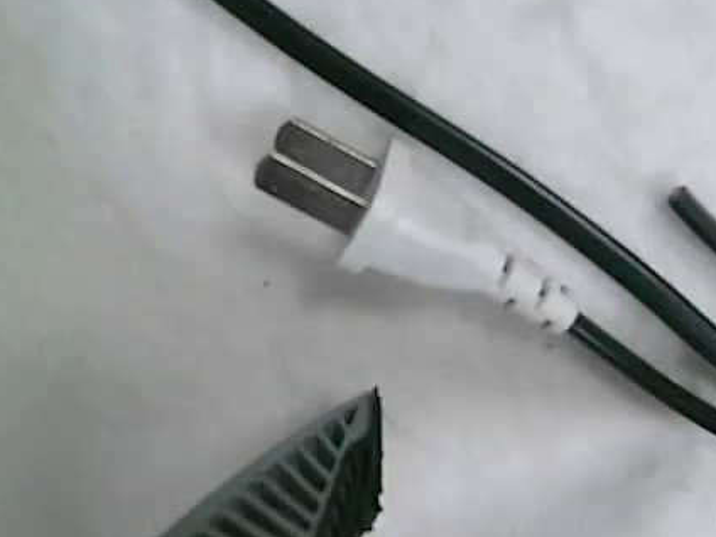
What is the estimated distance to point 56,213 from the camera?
5.53 inches

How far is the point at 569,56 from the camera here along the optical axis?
11.6 centimetres

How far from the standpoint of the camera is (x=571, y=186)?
12.0 cm

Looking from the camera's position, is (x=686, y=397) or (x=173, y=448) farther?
(x=173, y=448)

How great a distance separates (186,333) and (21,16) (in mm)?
60

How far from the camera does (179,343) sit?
142 mm

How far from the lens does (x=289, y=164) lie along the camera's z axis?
121 mm

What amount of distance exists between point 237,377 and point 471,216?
0.054 meters

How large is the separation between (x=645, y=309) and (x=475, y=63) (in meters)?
0.049

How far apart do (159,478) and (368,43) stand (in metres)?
0.090

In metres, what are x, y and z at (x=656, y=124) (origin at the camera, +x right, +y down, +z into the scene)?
(0.046, -0.022, 0.115)

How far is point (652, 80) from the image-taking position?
0.114 meters

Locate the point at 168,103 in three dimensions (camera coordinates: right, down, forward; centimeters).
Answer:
(-3.1, -2.7, 13.1)

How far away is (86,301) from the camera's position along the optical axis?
0.472 feet

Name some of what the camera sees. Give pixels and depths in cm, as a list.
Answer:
- prongs [314,171]: 11.8 cm

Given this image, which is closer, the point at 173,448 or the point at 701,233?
the point at 701,233

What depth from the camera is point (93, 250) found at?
141 mm
